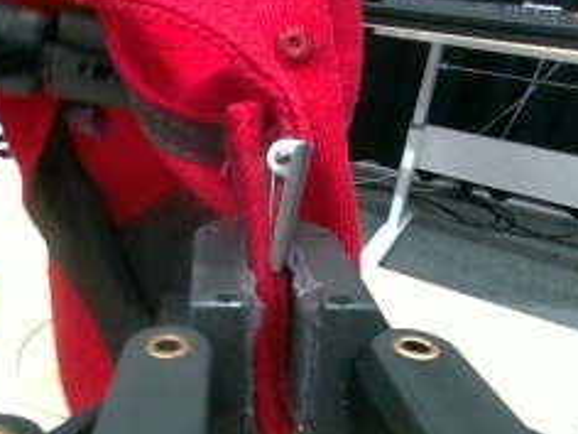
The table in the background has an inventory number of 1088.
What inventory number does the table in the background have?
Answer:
The table's inventory number is 1088.
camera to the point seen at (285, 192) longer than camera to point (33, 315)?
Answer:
No
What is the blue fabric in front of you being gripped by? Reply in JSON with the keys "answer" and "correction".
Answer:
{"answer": "the dark fingers of my gripper", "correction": "the fabric is red, not blue"}
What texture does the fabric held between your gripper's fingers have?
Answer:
Ribbed, with diagonal lines
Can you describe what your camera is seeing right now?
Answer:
My dark gripper is pinching the edge of a red fabric item with a small silver metal piece on it, and a table with a light metal frame and some cables on the floor are in the background.
